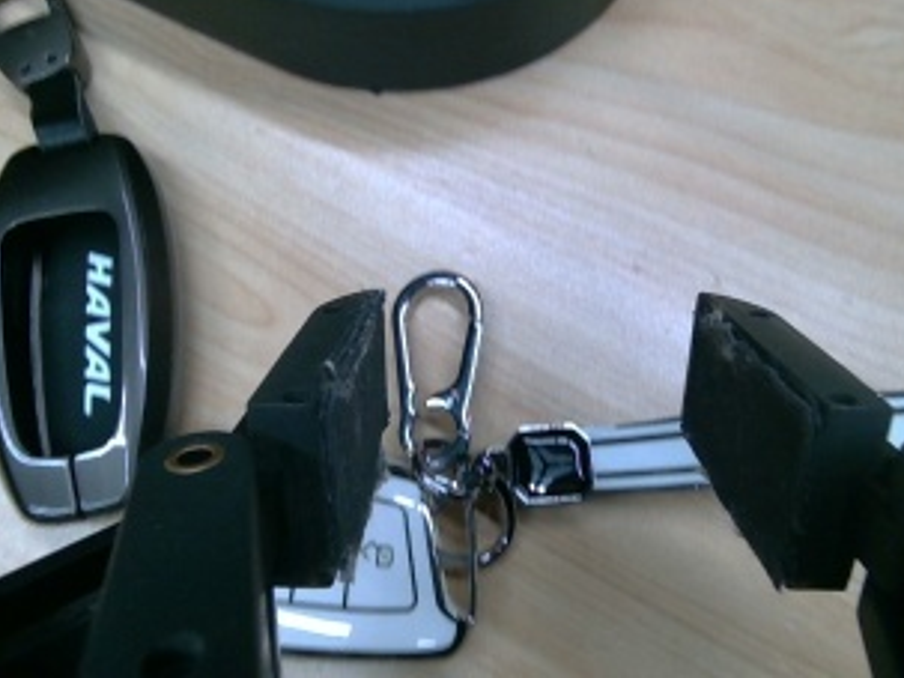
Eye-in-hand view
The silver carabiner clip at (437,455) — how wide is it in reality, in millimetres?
16

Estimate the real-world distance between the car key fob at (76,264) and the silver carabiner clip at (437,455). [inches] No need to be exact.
4

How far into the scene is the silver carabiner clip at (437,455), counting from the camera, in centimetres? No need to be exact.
14

